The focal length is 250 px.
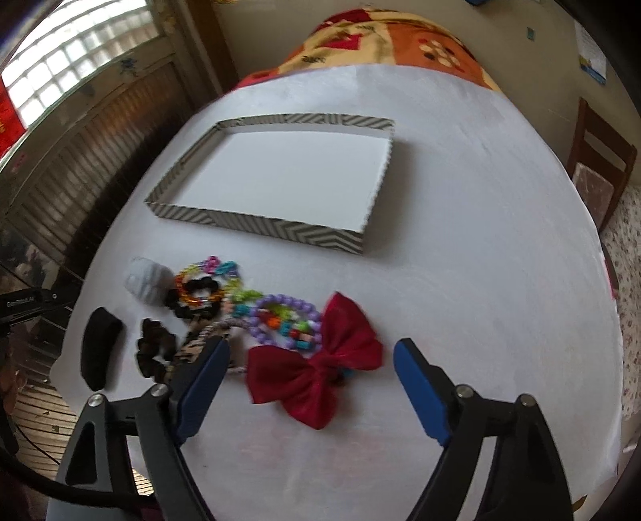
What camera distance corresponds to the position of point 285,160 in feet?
1.083

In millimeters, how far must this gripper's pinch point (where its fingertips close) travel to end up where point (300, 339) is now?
70

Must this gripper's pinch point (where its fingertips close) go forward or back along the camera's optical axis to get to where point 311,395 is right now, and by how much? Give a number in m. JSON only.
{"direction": "forward", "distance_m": 0.035}

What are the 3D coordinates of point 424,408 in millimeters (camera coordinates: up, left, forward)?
(-50, -43, 74)

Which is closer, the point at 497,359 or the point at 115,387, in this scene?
the point at 497,359

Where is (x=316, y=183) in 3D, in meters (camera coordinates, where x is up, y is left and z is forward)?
(0.113, -0.009, 0.295)

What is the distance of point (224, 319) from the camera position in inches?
8.74

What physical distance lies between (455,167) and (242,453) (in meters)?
0.417

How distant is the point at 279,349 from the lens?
0.590 feet

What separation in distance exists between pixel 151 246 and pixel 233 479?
313 millimetres

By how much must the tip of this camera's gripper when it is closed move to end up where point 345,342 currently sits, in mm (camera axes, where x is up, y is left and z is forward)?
(-15, -26, 49)

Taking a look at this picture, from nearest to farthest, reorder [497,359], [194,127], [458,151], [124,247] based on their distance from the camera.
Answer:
[497,359] → [458,151] → [124,247] → [194,127]

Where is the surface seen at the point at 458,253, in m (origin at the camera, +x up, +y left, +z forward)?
(0.022, -0.154, 0.220)

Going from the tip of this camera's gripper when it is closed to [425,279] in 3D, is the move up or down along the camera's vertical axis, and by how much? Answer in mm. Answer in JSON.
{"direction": "up", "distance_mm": 31}

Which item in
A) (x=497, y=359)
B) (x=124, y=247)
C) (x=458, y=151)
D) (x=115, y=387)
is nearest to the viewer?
(x=497, y=359)

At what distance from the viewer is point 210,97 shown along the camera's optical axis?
64.4 centimetres

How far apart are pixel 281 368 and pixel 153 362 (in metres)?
0.129

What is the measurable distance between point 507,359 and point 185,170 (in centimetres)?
50.9

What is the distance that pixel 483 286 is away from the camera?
19.9 centimetres

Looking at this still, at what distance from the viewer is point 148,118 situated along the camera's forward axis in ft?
1.488

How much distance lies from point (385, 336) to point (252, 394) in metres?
0.120

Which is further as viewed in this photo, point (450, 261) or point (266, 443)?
point (450, 261)

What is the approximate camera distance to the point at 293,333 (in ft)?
0.651

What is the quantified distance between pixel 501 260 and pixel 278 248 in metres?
0.245

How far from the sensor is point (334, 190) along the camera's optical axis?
0.283 m

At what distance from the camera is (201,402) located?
0.252ft

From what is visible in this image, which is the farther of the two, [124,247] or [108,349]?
[124,247]
